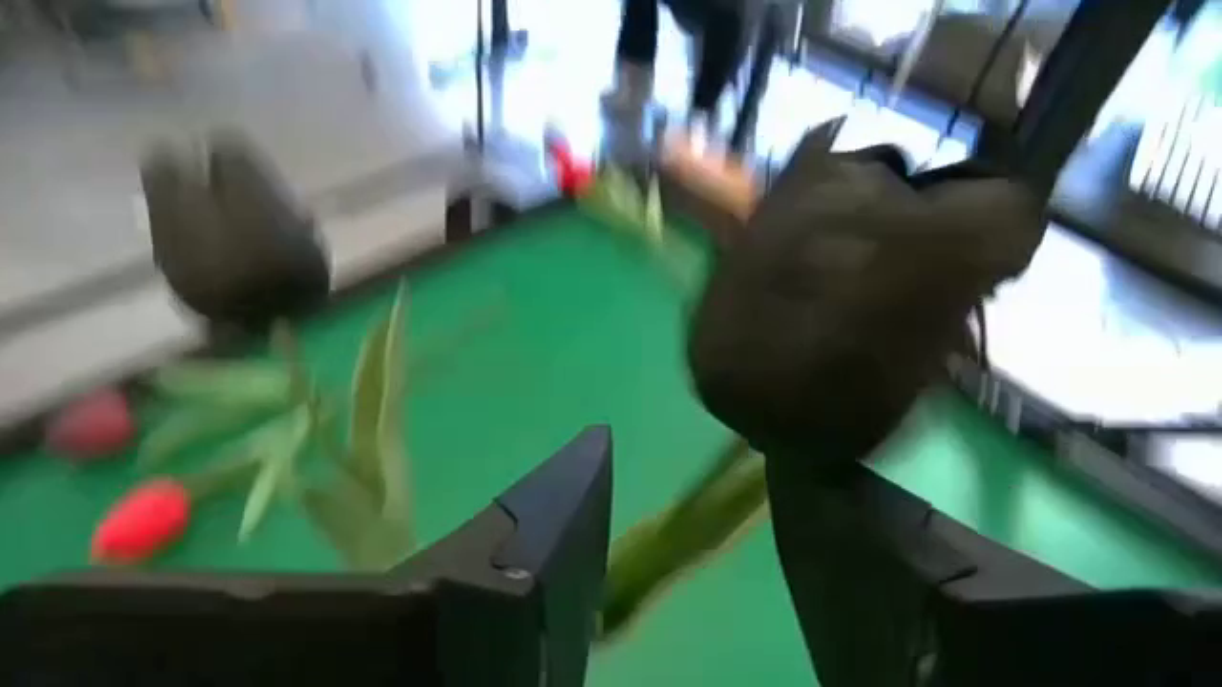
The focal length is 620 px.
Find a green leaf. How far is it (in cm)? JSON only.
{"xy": [277, 447], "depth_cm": 41.6}
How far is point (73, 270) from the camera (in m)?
1.546
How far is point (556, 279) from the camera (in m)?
0.587
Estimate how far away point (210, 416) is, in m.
0.427
